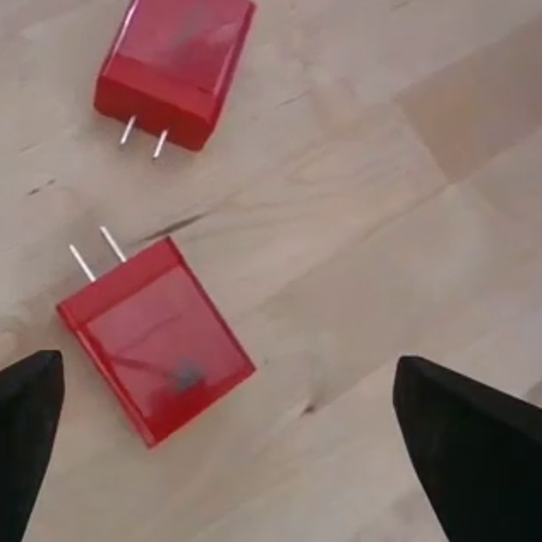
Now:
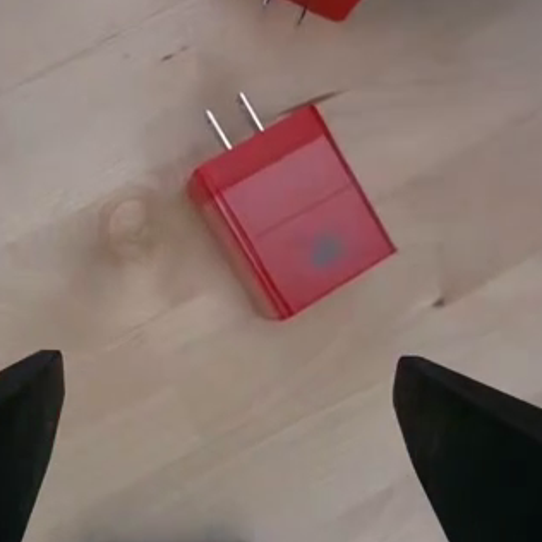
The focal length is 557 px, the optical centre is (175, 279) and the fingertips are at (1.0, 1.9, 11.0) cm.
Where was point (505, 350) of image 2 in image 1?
[374, 451]
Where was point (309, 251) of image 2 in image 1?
[172, 377]
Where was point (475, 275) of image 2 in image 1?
[343, 379]
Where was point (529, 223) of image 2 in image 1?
[386, 327]
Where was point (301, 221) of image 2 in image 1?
[162, 349]
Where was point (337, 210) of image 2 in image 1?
[195, 335]
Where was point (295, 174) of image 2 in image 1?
[154, 303]
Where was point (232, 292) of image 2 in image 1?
[104, 420]
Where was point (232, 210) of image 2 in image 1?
[97, 341]
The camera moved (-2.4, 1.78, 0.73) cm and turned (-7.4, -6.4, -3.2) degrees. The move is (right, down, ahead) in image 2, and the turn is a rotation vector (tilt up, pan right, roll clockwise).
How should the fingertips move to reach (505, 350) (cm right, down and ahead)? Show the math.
In image 1: (374, 451)
Lens distortion: small
Corrected for the turn = (374, 451) rotated by (7.4, 6.4, 3.2) degrees = (431, 393)
Disparity in x = 431 - 505 = -74 px
Pixels from centre = 431 - 175 = 256 px
Depth = (focal length * move right - pixels from centre * move ahead) / disparity = (557 * (-2.4) - 256 * 0.73) / (-74) = (-1336.8 - 186.88) / (-74) = -1523.68 / (-74) = 20.6 cm
Right of the camera = (x - centre x) * depth / focal length = (505 - 175) * 20.6 / 557 = 12.2 cm
Down from the camera = (y - centre y) * depth / focal length = (350 - 279) * 20.6 / 557 = 2.6 cm
From the fingertips = (right, down, depth) - fingertips = (12.2, 2.6, 20.6) - (1.0, 1.9, 11.0) = (11.2, 0.7, 9.6) cm
Between the fingers? no
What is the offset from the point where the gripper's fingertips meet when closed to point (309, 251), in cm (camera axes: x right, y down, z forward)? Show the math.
In image 1: (172, 377)
Lens distortion: small
Corrected for the turn = (172, 377) rotated by (7.4, 6.4, 3.2) degrees = (231, 306)
Disparity in x = 231 - 309 = -78 px
Pixels from centre = 231 - 175 = 56 px
Depth = (focal length * move right - pixels from centre * move ahead) / disparity = (557 * (-2.4) - 56 * 0.73) / (-78) = (-1336.8 - 40.88) / (-78) = -1377.68 / (-78) = 17.7 cm
Right of the camera = (x - centre x) * depth / focal length = (309 - 175) * 17.7 / 557 = 4.3 cm
Down from the camera = (y - centre y) * depth / focal length = (251 - 279) * 17.7 / 557 = -0.9 cm
From the fingertips = (right, down, depth) - fingertips = (4.3, -0.9, 17.7) - (1.0, 1.9, 11.0) = (3.3, -2.8, 6.7) cm
Between the fingers? no
